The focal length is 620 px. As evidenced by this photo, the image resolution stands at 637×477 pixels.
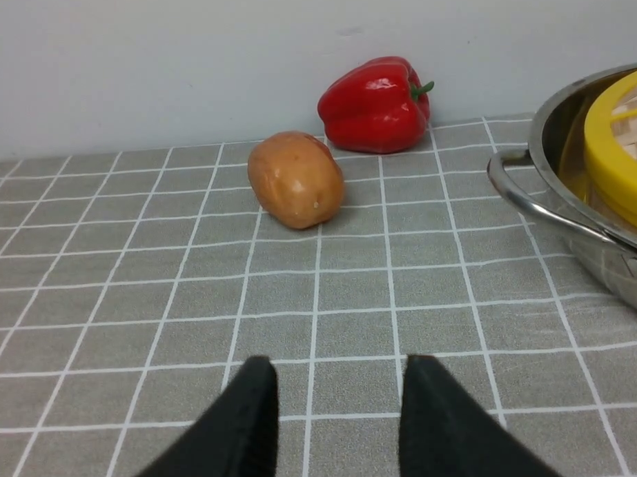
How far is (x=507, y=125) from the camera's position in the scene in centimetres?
54.5

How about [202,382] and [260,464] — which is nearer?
[260,464]

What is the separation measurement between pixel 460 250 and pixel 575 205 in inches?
4.15

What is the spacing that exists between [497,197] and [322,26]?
0.211 metres

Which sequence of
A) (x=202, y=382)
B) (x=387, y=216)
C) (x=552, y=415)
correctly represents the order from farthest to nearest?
(x=387, y=216) > (x=202, y=382) > (x=552, y=415)

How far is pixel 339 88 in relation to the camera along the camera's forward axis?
51.4 cm

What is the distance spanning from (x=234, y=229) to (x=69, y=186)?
17.6cm

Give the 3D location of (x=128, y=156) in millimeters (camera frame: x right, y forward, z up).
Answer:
(-175, 578, 76)

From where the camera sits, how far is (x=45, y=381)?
339mm

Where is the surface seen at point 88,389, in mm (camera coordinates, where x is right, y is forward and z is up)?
(-122, 332, -80)

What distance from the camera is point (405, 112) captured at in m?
0.498

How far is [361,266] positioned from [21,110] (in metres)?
0.372

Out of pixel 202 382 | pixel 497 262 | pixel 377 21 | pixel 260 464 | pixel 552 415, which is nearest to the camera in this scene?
pixel 260 464

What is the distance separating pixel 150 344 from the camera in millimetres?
357

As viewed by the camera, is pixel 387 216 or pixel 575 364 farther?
pixel 387 216

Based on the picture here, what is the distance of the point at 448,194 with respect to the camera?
46.5 centimetres

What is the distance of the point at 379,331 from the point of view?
1.146ft

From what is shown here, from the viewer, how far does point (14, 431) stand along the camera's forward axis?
0.313 m

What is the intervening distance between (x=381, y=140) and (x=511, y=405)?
10.68 inches

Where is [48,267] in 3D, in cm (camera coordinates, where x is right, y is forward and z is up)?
(-18.6, 43.4, -2.0)

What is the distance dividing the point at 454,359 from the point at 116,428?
0.574 ft

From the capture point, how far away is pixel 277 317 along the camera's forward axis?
36.6 centimetres

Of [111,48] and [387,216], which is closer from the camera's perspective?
[387,216]
